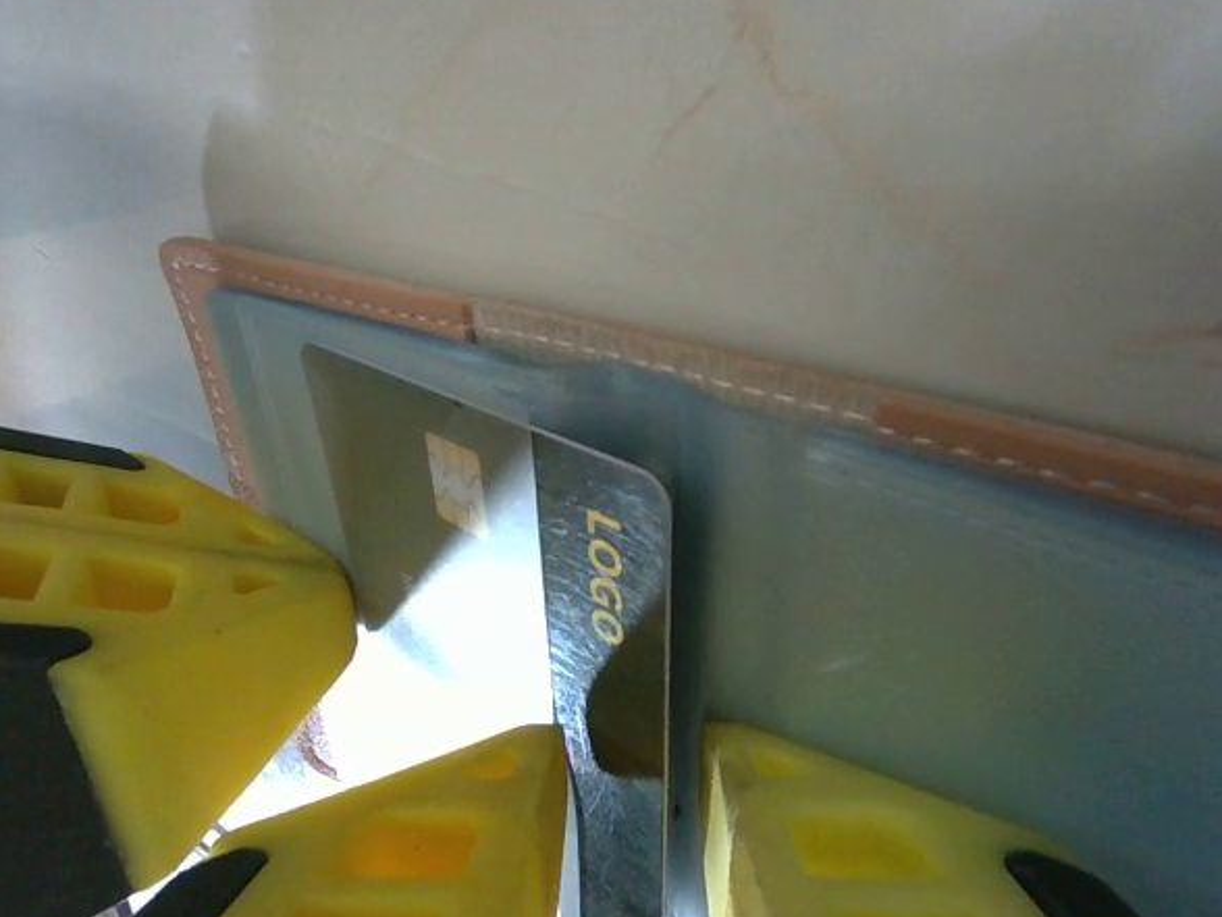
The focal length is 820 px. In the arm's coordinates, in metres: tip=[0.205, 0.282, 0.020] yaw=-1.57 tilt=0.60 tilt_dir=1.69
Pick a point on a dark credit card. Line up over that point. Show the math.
Dark credit card: at (597, 577)
Where the gripper would land: (635, 764)
Offset right in the image ≈ -0.004 m
Offset up in the image ≈ 0.026 m
Image right, in the arm's axes = (cos(yaw), sin(yaw)) = (cos(-1.57), sin(-1.57)) = (0.001, -1.000)
Image up, in the arm's axes = (-sin(yaw), cos(yaw)) = (1.000, 0.001)
Move = offset right × image right + offset up × image up = -0.004 × (0.001, -1.000) + 0.026 × (1.000, 0.001) = (0.026, 0.004) m
New position = tip + move = (0.205, 0.282) + (0.026, 0.004) = (0.231, 0.286) m
Length of the move = √(0.026² + 0.004²) = 0.026 m
Lined up to begin with (within 0.02 m)? 0.026 ≥ 0.02, so no
